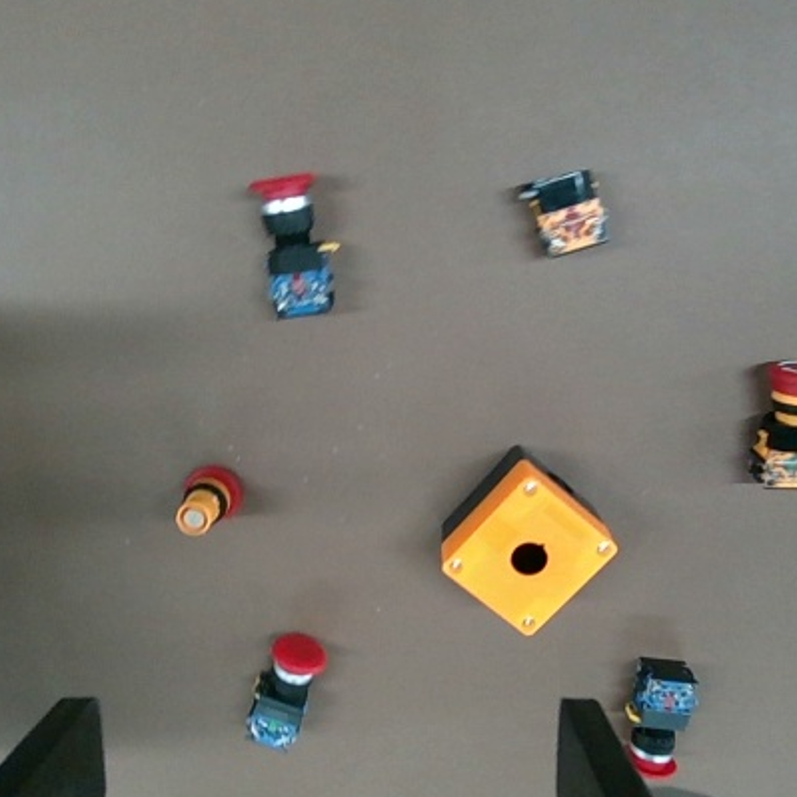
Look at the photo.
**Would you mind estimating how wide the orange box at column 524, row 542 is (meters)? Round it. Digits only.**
0.09

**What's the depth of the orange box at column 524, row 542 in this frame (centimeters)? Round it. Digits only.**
45

